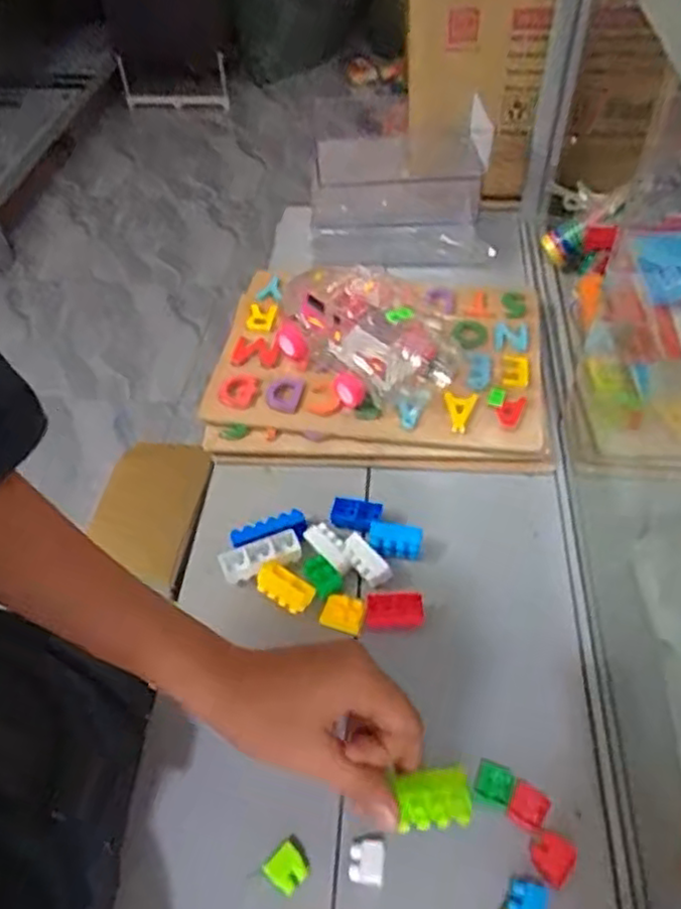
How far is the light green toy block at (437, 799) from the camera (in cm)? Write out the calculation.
Endpoints: (396, 802), (471, 794)
Actual size ≈ 3.7 cm
Size in pixels = √((471 - 396)² + (802 - 794)²) = 75 px
Focal length ≈ 690 px
Distance = focal length × actual size / size in pixels = 690 × 3.7 / 75 = 34.0 cm
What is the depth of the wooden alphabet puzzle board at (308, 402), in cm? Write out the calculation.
Endpoints: (206, 384), (545, 402)
Actual size ≈ 31.7 cm
Size in pixels = √((545 - 206)² + (402 - 384)²) = 339 px
Distance = focal length × actual size / size in pixels = 690 × 31.7 / 339 = 64.5 cm
